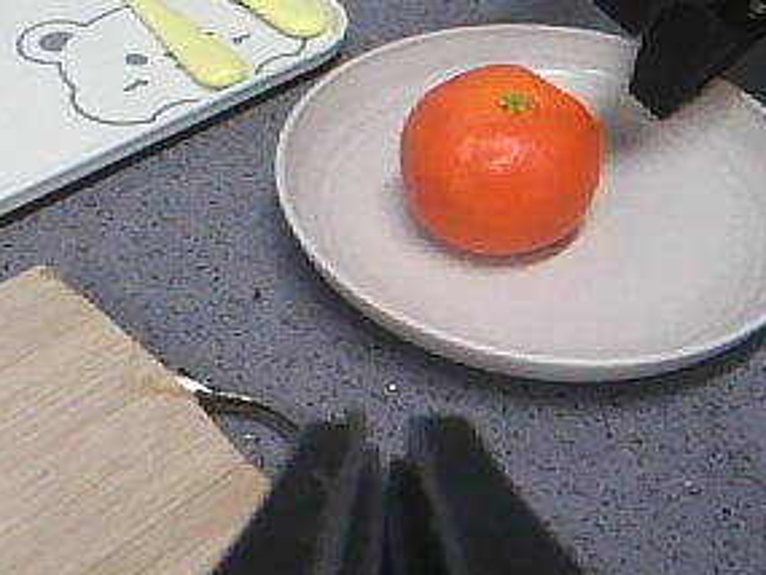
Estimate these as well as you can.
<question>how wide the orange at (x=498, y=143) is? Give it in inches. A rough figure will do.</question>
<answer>3</answer>
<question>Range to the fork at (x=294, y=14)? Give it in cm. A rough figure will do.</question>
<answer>59</answer>
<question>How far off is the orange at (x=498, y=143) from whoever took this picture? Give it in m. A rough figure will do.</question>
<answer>0.45</answer>
